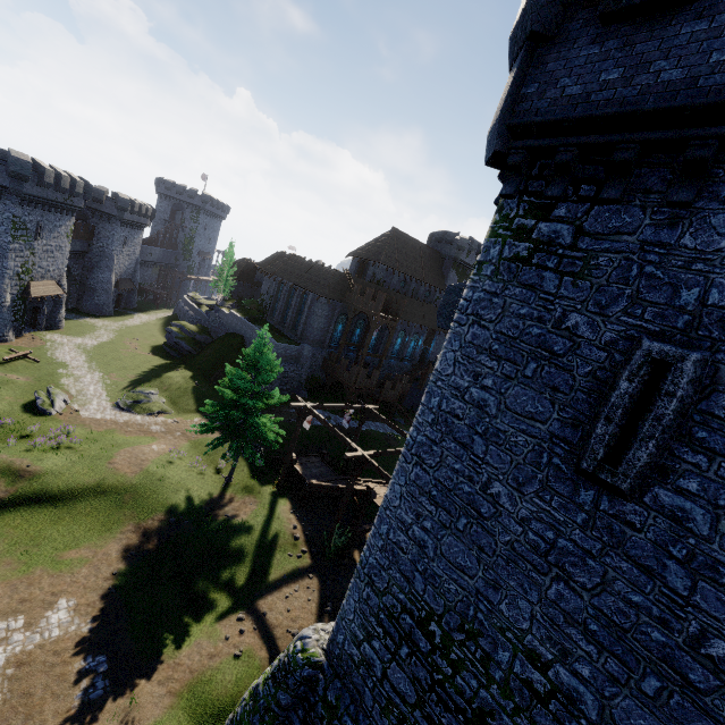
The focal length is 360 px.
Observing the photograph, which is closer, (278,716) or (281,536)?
(278,716)

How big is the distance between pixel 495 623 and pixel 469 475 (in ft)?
9.12

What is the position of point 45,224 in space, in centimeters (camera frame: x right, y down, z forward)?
(-3230, -1414, 3715)

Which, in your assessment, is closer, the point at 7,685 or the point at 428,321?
the point at 7,685

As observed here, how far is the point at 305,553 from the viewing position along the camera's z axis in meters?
20.8

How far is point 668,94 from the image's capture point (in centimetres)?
561

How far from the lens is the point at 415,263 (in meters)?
52.8

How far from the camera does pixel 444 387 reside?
335 inches

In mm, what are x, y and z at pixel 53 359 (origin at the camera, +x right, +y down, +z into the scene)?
(-30159, -342, 35561)

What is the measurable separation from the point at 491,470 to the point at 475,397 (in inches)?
60.3

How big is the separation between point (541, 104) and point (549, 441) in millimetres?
6480

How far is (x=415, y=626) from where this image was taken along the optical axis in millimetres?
8372

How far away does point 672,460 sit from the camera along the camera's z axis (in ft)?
18.0

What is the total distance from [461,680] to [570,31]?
12.9 meters

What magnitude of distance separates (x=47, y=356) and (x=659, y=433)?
152 ft

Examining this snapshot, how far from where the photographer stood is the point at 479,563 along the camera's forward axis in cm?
746

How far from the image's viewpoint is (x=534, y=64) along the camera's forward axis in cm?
724

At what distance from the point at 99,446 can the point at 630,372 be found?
2866cm

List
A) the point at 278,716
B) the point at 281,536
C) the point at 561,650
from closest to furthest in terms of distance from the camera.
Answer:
the point at 561,650 → the point at 278,716 → the point at 281,536

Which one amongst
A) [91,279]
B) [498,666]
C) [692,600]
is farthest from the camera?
[91,279]

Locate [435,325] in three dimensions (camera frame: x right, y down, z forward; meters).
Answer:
(10.93, -5.64, 54.52)

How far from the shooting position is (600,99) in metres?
6.30

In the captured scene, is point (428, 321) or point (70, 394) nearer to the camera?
point (70, 394)
